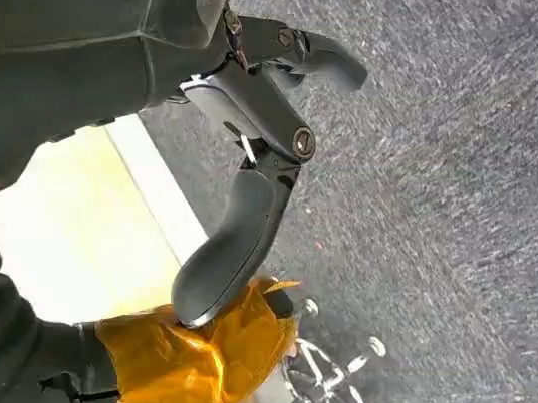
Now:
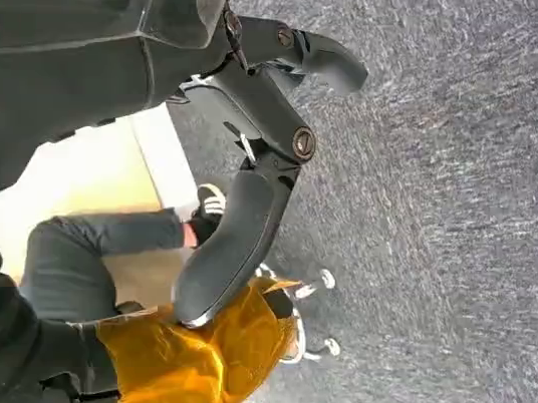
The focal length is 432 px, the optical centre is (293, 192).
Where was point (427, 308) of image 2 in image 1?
[483, 353]
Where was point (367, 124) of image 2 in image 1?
[375, 182]
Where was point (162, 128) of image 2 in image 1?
[193, 232]
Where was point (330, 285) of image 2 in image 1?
[382, 352]
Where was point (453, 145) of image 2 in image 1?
[457, 181]
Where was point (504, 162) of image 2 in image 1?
[509, 185]
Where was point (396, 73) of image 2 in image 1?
[388, 129]
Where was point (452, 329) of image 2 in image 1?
[515, 371]
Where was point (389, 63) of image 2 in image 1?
[379, 122]
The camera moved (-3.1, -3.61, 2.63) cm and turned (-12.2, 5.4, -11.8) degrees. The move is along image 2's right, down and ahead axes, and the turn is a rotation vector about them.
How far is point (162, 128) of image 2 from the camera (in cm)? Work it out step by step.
Same point in image 1: (193, 232)
Lens distortion: small
Corrected for the turn = (193, 232) rotated by (12.2, -5.4, 11.8) degrees = (151, 114)
Disparity in y = 114 - 128 = -14 px
Pixels from centre = 114 - 192 = -78 px
Depth = (focal length * move down - pixels from centre * move ahead) / disparity = (432 * (-3.61) - (-78) * 2.63) / (-14) = (-1559.52 - (-205.14)) / (-14) = -1354.38 / (-14) = 96.7 cm
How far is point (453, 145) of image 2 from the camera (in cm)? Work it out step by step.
Same point in image 1: (457, 181)
Lens distortion: small
Corrected for the turn = (457, 181) rotated by (12.2, -5.4, 11.8) degrees = (423, 119)
Disparity in x = 423 - 453 = -30 px
Pixels from centre = 423 - 293 = 130 px
Depth = (focal length * move right - pixels from centre * move ahead) / disparity = (432 * (-3.1) - 130 * 2.63) / (-30) = (-1339.2 - 341.9) / (-30) = -1681.1 / (-30) = 56.0 cm
